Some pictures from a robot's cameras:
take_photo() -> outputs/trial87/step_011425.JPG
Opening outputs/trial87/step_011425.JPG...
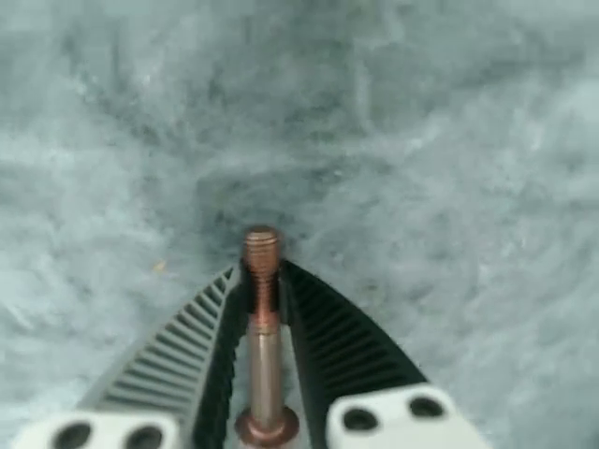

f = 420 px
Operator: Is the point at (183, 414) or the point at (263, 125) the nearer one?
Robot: The point at (183, 414).
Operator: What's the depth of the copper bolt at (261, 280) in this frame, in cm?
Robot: 12.1 cm.
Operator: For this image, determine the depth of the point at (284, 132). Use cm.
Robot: 11.9 cm.
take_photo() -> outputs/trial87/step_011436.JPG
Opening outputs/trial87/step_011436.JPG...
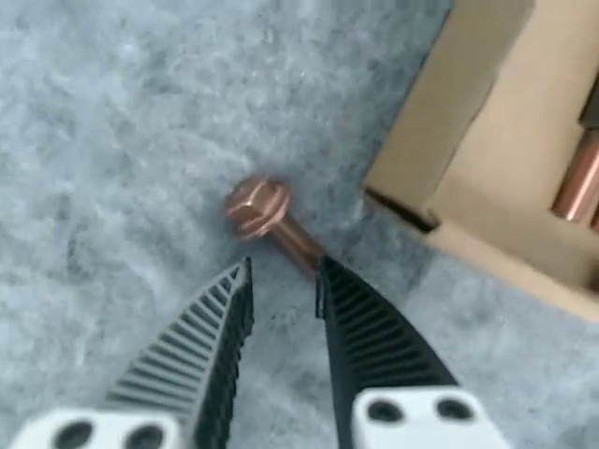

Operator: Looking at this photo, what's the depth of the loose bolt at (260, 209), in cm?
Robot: 12.2 cm.
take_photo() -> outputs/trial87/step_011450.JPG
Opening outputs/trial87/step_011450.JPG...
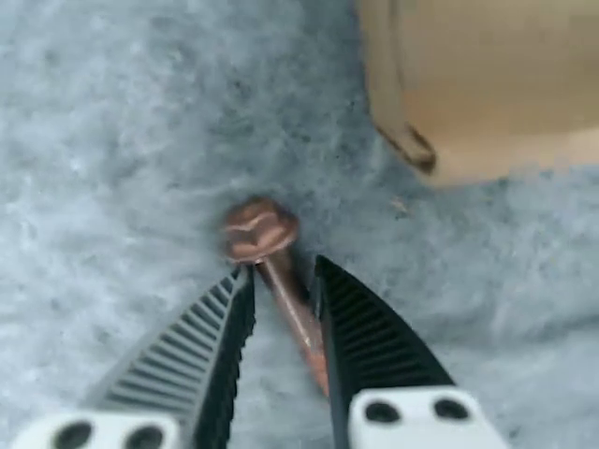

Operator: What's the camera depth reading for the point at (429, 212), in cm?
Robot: 12.5 cm.
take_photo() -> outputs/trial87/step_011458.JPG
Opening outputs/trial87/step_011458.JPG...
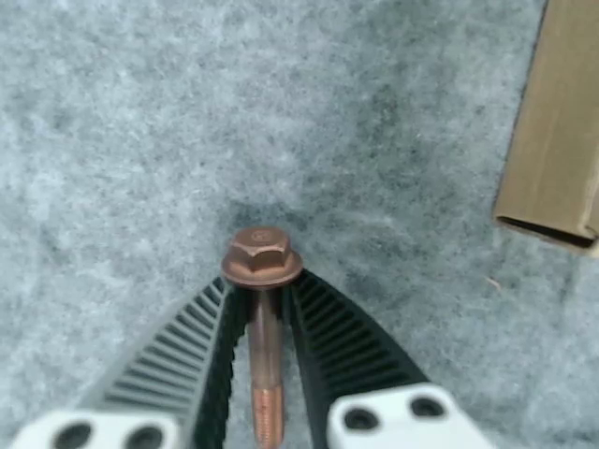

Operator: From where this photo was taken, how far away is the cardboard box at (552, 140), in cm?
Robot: 12.0 cm.
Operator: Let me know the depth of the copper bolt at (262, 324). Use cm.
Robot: 11.7 cm.
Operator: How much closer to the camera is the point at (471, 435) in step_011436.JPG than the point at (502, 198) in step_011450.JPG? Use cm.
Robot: 5.4 cm.
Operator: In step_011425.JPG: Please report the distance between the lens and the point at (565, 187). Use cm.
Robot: 12.5 cm.
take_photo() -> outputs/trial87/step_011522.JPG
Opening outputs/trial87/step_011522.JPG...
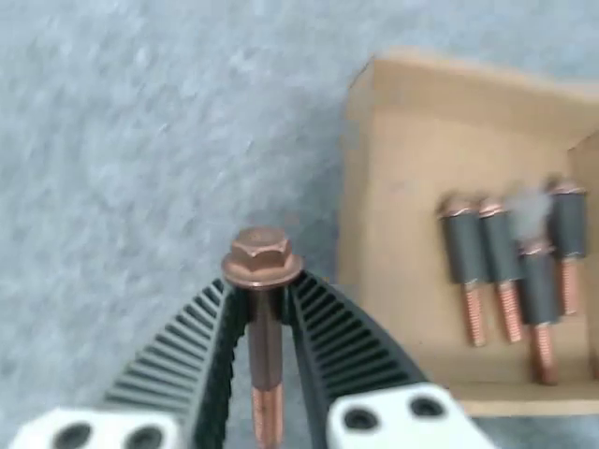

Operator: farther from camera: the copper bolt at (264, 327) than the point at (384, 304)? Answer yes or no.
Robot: No.
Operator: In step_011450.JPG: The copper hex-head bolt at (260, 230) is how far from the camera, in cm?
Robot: 11.8 cm.
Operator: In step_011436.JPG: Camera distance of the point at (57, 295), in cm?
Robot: 12.4 cm.
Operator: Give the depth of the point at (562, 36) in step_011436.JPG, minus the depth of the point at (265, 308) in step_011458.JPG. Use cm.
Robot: 2.3 cm.
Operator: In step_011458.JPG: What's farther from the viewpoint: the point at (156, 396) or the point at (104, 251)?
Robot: The point at (104, 251).
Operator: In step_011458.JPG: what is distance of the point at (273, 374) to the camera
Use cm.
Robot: 12.4 cm.
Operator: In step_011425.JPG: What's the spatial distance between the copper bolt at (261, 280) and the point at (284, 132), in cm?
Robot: 4.2 cm.
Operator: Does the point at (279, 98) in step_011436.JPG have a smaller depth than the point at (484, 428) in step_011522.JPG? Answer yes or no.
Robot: Yes.
